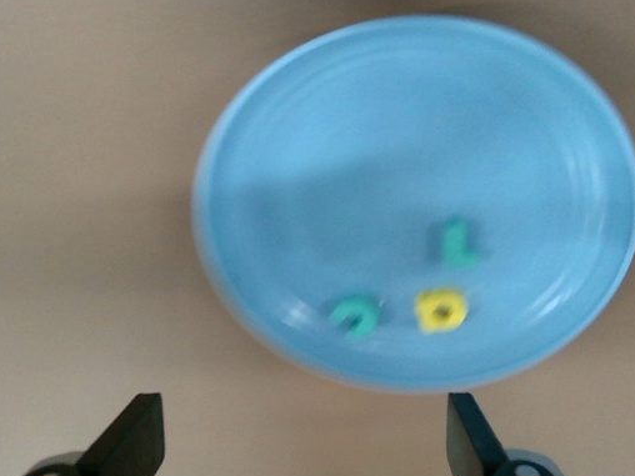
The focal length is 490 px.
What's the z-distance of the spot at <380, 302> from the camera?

It's roughly 0.262 meters from the lens.

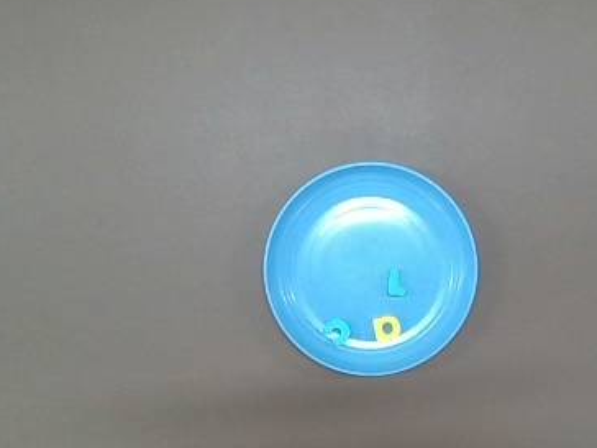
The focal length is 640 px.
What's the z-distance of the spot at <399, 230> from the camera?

It's roughly 0.597 meters from the lens.

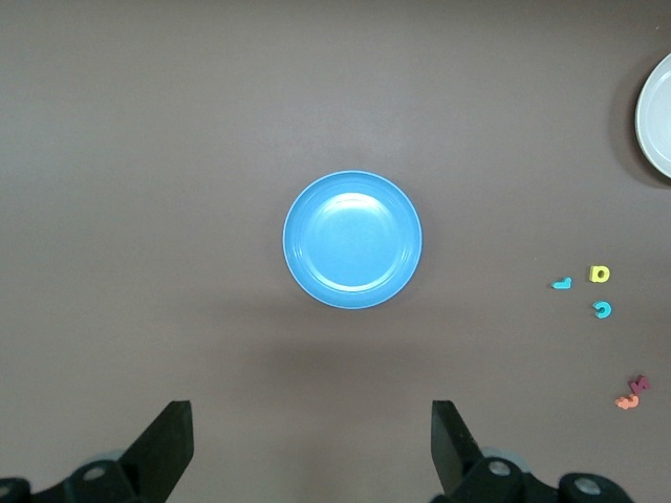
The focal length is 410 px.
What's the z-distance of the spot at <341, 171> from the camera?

It's roughly 0.587 meters from the lens.

